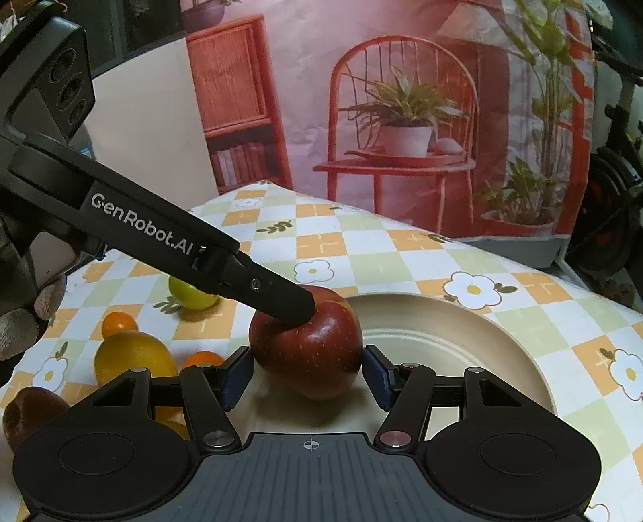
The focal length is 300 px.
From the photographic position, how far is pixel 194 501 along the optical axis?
3.7 cm

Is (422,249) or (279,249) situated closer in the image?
(422,249)

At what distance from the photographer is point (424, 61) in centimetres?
55.9

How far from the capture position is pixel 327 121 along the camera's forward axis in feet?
2.224

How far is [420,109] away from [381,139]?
5.39 inches

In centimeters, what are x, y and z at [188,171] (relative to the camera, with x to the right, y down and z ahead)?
(-45.9, -42.3, 104.3)

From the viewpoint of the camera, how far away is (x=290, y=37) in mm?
543

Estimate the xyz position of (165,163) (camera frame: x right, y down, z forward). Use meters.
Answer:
(-0.558, -0.462, 1.023)

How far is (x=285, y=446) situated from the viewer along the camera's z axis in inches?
2.12

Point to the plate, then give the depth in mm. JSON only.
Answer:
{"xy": [502, 341], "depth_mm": 162}

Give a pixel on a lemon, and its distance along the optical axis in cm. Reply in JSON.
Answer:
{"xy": [134, 357], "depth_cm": 16.0}

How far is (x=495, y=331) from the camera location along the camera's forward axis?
0.552ft

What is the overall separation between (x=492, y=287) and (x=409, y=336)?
4.59 inches

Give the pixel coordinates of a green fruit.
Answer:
(193, 295)

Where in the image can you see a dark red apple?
[32,409]

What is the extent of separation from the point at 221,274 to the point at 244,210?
39.7 centimetres

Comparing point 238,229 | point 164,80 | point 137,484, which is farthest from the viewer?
point 164,80

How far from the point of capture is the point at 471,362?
0.173 m

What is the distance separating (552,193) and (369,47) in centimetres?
73.9

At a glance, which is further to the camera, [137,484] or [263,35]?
[263,35]

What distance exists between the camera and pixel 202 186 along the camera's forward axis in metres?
1.075
